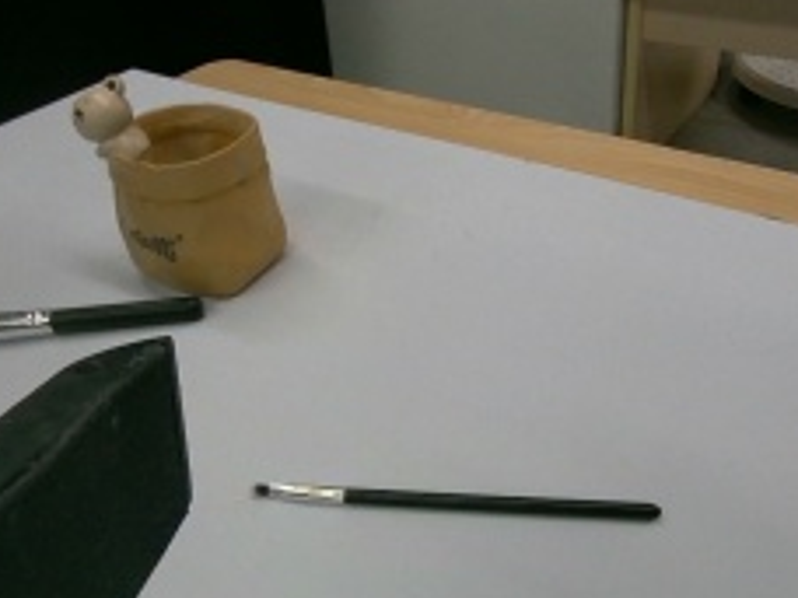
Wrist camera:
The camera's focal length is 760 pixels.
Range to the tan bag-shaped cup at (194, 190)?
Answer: roughly 35.3 centimeters
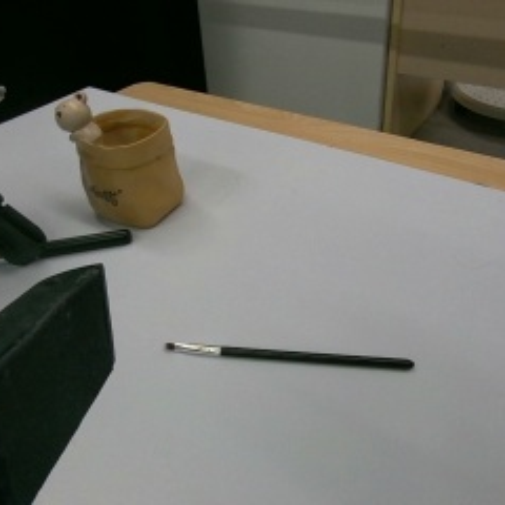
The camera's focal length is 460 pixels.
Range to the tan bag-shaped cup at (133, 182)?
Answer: roughly 35.8 centimeters
